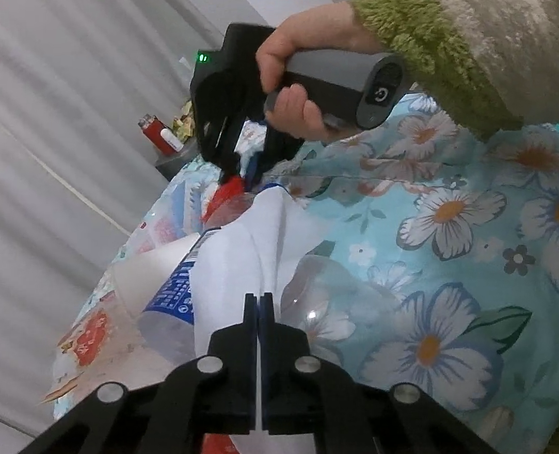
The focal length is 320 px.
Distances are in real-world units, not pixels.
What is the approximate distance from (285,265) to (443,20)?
14.9 cm

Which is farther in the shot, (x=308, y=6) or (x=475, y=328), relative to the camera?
(x=308, y=6)

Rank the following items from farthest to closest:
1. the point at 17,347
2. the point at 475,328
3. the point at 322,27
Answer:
the point at 17,347, the point at 322,27, the point at 475,328

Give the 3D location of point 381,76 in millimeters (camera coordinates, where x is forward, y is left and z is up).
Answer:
(142, -52, 76)

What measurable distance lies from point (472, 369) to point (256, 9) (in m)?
1.412

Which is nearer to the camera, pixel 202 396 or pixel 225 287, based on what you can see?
pixel 202 396

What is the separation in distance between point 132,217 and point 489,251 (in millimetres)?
1217

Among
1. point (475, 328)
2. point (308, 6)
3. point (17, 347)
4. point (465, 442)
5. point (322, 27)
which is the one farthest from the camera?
point (308, 6)

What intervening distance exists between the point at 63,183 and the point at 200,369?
1181mm

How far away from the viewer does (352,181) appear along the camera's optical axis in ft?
0.838

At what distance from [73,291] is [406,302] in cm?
124.5

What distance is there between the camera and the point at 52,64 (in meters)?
0.918

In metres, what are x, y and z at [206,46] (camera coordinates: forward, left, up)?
(1.409, 0.363, 0.929)

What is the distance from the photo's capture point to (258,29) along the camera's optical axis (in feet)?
0.624

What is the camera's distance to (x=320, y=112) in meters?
0.180

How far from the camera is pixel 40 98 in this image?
2.816 feet

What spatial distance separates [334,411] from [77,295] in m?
1.284

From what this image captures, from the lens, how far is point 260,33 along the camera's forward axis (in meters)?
0.193

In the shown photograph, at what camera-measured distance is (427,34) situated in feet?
0.424

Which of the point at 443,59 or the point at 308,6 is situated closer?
the point at 443,59

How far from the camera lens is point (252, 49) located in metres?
0.200

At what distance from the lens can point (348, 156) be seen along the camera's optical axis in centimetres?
28.7

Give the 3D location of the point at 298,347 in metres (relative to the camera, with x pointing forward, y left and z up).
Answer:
(0.094, -0.006, -0.038)
